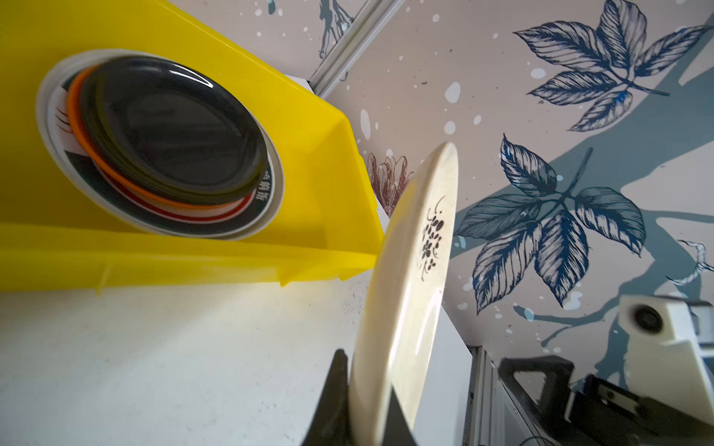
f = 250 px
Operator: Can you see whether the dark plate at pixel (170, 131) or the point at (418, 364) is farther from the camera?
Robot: dark plate at pixel (170, 131)
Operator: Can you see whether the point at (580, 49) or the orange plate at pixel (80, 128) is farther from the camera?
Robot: point at (580, 49)
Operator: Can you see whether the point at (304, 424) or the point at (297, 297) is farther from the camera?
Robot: point at (297, 297)
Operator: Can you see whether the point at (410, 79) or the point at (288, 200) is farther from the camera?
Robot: point at (410, 79)
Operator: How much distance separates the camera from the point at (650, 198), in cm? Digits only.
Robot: 39.3
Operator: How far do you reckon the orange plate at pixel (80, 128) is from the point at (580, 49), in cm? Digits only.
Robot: 61.5
